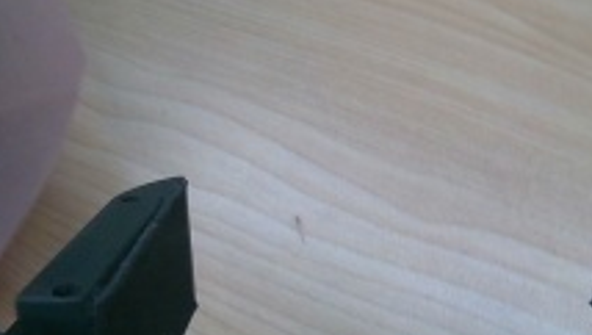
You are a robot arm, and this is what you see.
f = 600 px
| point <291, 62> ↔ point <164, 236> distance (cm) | 16.8 |
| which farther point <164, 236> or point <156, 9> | point <156, 9> |
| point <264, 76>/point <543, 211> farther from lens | point <264, 76> |
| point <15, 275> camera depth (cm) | 20.4 |
